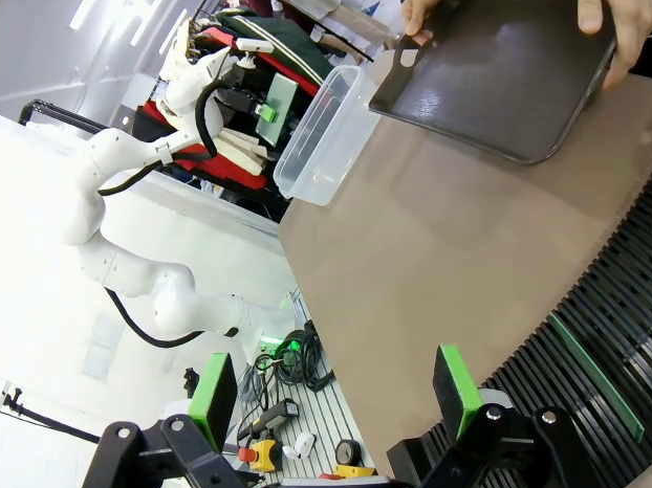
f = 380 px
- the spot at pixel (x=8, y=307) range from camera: 1681 millimetres
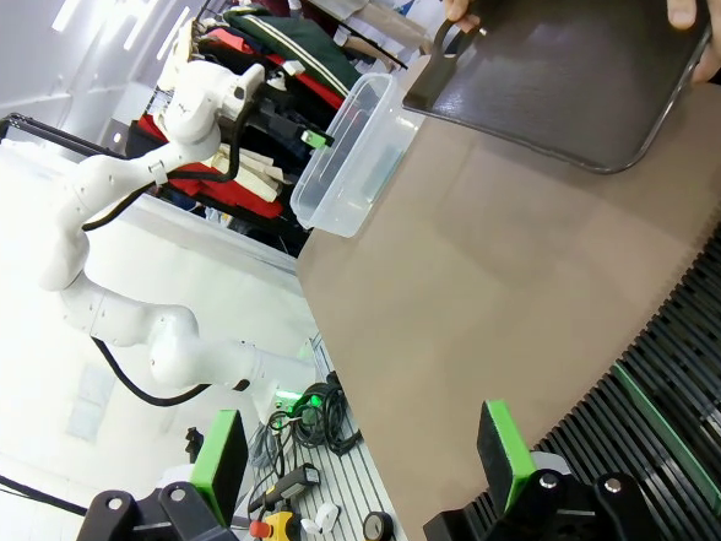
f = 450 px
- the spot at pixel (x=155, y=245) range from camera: 1869 millimetres
